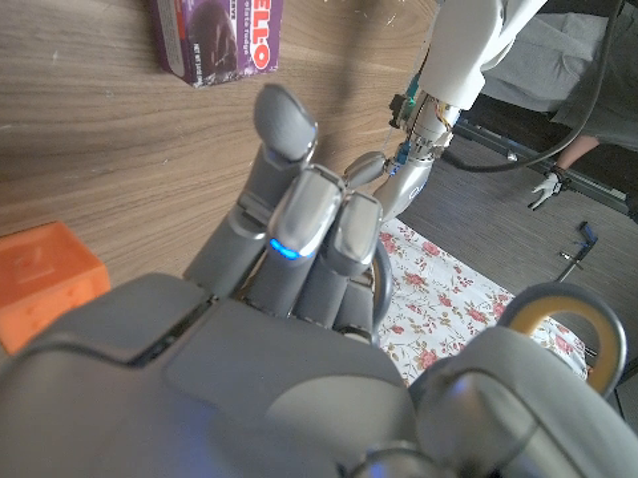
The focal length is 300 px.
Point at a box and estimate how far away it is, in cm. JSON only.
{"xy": [217, 33], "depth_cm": 19.5}
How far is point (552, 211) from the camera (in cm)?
167.5
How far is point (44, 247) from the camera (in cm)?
18.7
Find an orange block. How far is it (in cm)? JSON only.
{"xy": [31, 274], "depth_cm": 17.3}
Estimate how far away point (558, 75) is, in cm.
120.9
